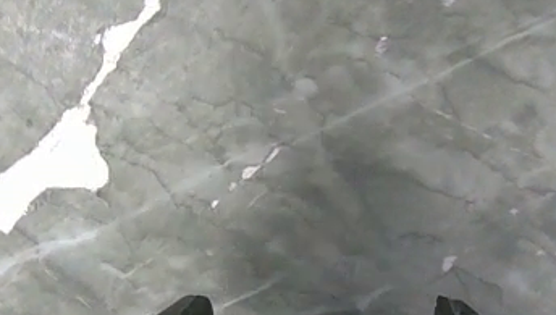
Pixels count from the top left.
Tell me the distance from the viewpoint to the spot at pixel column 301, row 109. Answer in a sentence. The camera is separated from the spot at pixel column 301, row 109 by 14.6 centimeters.
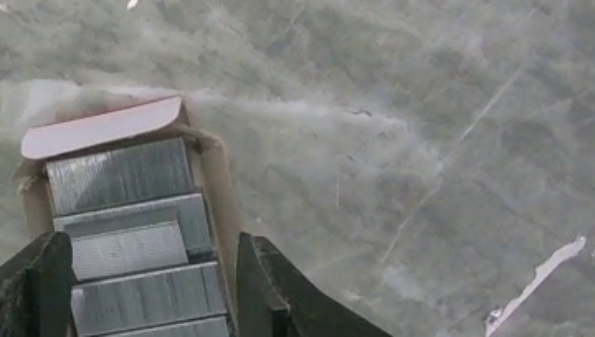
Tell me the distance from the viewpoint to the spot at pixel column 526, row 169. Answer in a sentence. The camera is separated from the spot at pixel column 526, row 169 by 16.9 centimeters.
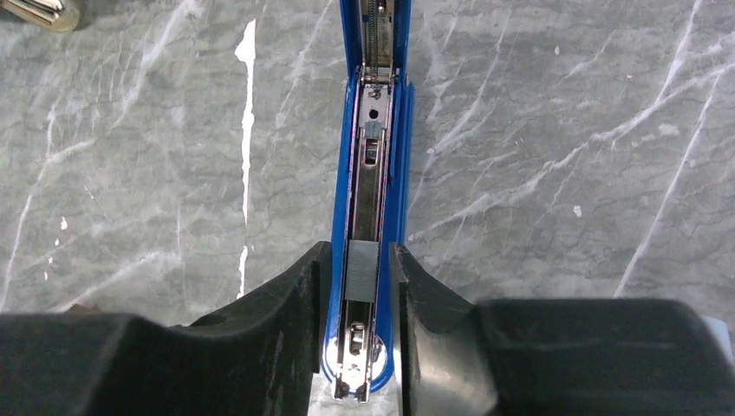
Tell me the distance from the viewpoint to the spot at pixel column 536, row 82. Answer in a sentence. The camera is separated from the spot at pixel column 536, row 82 by 17.6 centimeters.
